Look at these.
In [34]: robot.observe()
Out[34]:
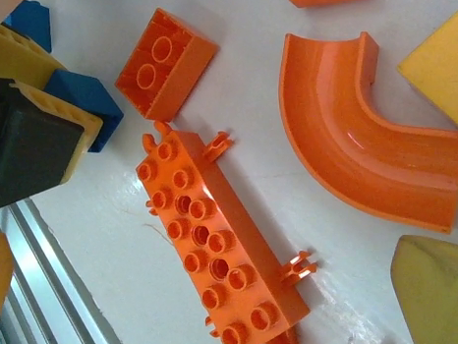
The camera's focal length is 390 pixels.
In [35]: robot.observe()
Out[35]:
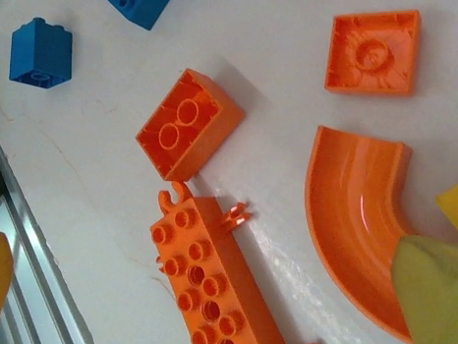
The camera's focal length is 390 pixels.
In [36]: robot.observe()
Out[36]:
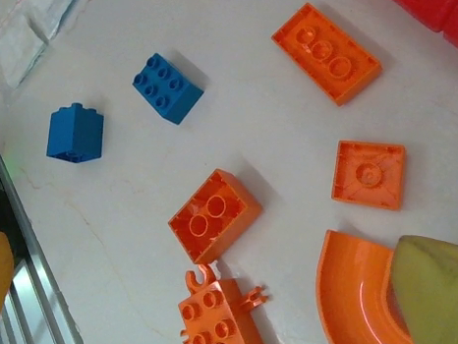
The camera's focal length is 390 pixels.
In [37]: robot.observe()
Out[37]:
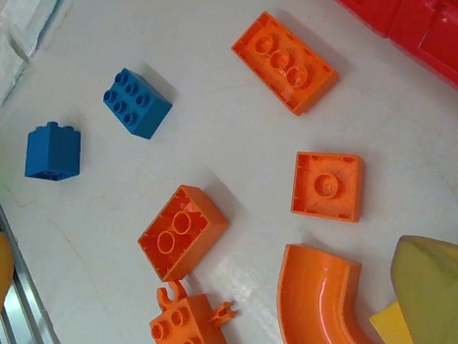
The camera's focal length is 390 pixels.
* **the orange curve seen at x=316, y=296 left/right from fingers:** right 0.055 meters
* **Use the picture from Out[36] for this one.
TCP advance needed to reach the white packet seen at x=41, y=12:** 0.382 meters
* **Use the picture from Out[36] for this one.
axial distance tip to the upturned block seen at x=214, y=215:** 0.106 meters
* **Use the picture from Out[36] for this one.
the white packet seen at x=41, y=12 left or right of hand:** left
